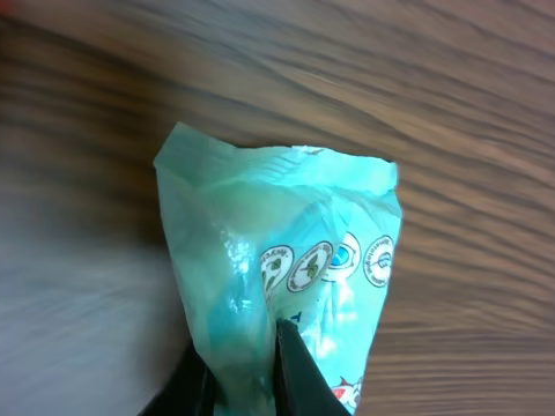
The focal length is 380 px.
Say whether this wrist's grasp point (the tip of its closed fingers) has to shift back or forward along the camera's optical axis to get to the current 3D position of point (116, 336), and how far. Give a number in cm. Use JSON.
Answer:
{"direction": "forward", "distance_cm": 1.9}

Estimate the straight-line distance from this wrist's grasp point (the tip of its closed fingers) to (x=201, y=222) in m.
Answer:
0.034

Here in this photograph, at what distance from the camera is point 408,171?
0.132 meters

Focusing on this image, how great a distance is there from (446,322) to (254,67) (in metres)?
0.132

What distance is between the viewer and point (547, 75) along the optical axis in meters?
0.140

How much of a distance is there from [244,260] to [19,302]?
70 mm

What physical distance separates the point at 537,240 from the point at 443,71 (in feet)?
0.300

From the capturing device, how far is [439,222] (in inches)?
5.70

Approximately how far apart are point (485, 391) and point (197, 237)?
0.590 ft

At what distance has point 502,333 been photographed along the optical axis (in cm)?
18.0

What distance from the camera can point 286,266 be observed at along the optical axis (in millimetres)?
91

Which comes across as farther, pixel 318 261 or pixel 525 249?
pixel 525 249

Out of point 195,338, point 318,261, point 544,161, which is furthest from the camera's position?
point 544,161

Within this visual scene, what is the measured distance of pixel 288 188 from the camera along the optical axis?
0.335ft

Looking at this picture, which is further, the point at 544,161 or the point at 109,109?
the point at 544,161

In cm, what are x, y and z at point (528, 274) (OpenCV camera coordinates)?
(10.9, 2.9, 17.3)

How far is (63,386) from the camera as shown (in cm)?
11.2

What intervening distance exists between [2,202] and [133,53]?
0.051m

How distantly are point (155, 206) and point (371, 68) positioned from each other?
76mm

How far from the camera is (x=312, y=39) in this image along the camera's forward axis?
0.347ft

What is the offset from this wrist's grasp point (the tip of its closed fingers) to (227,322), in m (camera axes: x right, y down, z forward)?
(-0.001, -0.011, -0.019)

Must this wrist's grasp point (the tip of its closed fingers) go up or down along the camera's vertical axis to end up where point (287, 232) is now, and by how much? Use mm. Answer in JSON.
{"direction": "up", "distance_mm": 28}

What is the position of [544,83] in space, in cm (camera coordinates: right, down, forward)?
(9.4, -4.4, 14.1)

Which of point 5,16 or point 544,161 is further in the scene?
point 544,161

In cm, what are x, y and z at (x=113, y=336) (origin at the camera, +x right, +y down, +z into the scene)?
(-5.1, 4.0, 11.3)

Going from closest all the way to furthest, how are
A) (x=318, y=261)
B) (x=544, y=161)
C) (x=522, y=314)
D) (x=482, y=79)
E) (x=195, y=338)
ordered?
(x=195, y=338) → (x=318, y=261) → (x=482, y=79) → (x=544, y=161) → (x=522, y=314)

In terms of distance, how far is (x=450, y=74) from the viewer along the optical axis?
4.94 inches
